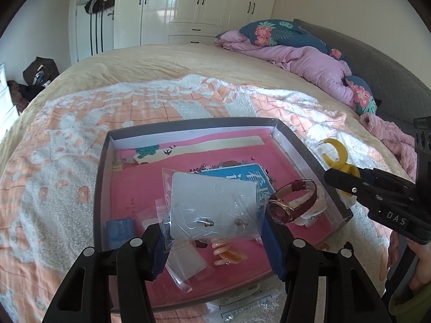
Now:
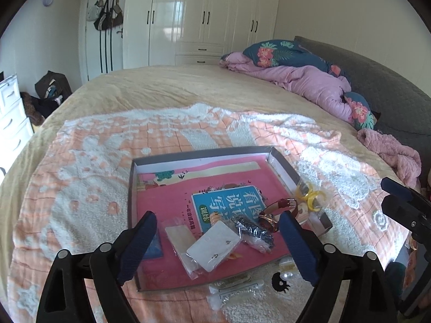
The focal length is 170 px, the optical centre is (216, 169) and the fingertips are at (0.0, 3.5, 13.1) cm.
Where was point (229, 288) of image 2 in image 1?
[233, 304]
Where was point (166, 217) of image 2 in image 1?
[146, 205]
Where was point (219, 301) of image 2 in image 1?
[220, 321]
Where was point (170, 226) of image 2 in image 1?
[151, 219]
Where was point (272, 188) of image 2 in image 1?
[279, 168]
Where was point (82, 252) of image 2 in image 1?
[48, 251]
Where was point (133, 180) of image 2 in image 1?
[106, 157]
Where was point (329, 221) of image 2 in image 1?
[346, 210]
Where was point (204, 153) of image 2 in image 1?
[196, 123]
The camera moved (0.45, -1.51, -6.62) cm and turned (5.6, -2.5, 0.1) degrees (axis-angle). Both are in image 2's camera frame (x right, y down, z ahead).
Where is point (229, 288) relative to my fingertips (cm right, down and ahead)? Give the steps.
Same point in image 1: (233, 304)
Lens distortion: too large to triangulate
Estimated depth ≈ 16.7 cm
Right of the camera ≈ 1.5 cm
Down from the camera ≈ 14.4 cm
Offset = (right, down, depth) − fingertips = (1.5, 14.4, 16.7) − (0.0, 3.5, 13.1) = (1.5, 10.9, 3.6) cm
Would closing now pinch that exact spot? no
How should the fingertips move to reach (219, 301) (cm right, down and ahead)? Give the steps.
Same point in image 1: (220, 321)
Lens distortion: too large to triangulate
Estimated depth ≈ 15.4 cm
Right of the camera ≈ 0.3 cm
Down from the camera ≈ 15.5 cm
Offset = (right, down, depth) − fingertips = (0.3, 15.5, 15.4) − (0.0, 3.5, 13.1) = (0.3, 12.0, 2.3) cm
Would closing now pinch that exact spot? no
